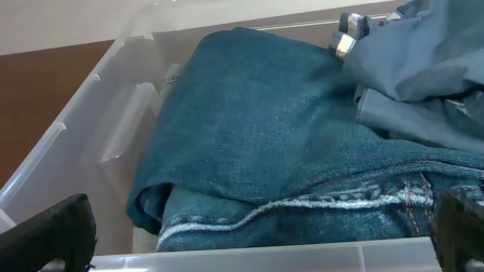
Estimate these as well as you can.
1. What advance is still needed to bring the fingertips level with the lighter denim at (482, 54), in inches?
5 in
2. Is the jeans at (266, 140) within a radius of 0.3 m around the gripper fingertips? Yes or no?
yes
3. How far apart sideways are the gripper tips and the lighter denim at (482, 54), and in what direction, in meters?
right: 0.13 m
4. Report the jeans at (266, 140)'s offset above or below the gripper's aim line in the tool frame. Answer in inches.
down: 2 in
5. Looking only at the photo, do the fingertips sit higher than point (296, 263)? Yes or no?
yes
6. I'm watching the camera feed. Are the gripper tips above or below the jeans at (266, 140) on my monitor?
below
